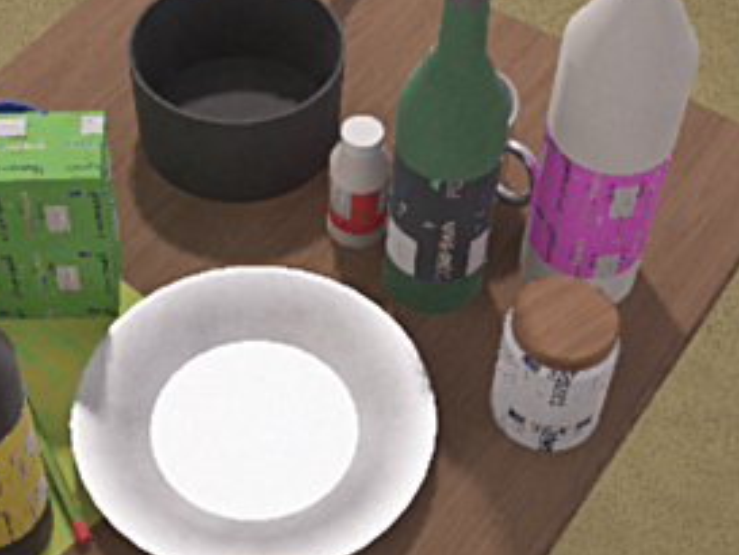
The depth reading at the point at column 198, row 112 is 1224 millimetres.
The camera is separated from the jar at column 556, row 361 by 963 millimetres.
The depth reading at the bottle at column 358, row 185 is 1092 millimetres.
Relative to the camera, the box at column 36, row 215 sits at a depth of 999 millimetres.
